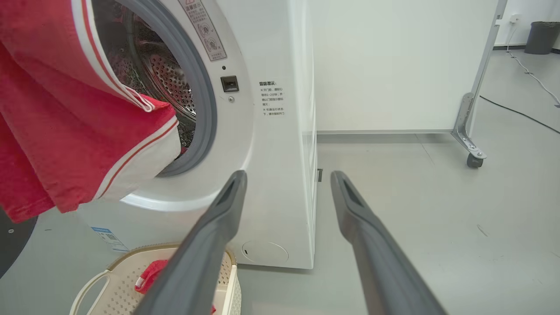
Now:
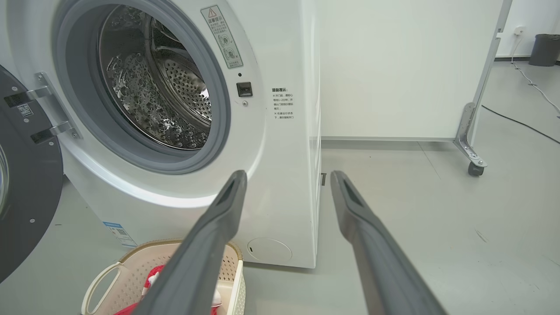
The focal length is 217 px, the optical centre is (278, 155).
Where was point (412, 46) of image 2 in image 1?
[408, 35]
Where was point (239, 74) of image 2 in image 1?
[223, 67]
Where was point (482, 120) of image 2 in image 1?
[480, 111]
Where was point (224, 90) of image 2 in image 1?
[208, 85]
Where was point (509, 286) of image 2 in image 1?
[511, 281]
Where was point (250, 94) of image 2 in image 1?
[236, 89]
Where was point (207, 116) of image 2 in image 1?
[195, 113]
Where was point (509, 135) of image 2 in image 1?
[507, 125]
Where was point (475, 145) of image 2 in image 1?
[473, 136]
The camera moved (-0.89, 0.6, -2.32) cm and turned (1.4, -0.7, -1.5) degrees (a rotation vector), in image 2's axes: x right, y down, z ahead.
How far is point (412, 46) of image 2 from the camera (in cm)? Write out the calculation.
In image 1: (408, 35)
Lens distortion: small
Without the rotation = (408, 35) rotated by (-1.4, 0.7, 1.5) degrees = (413, 44)
Disparity in y = 44 − 46 = -2 px, too small to triangulate
Estimated depth ≈ 70.3 cm
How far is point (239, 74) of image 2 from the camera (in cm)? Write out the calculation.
In image 1: (223, 67)
Lens distortion: small
Without the rotation = (223, 67) rotated by (-1.4, 0.7, 1.5) degrees = (229, 72)
Disparity in x = 229 − 239 = -10 px
Pixels from centre = 229 − 278 = -49 px
Depth = (focal length × move right − pixels from centre × move ahead) / disparity = (217 × (-0.89) − (-49) × (-2.32)) / (-10) = (-193.13 − 113.68) / (-10) = -306.81 / (-10) = 30.7 cm
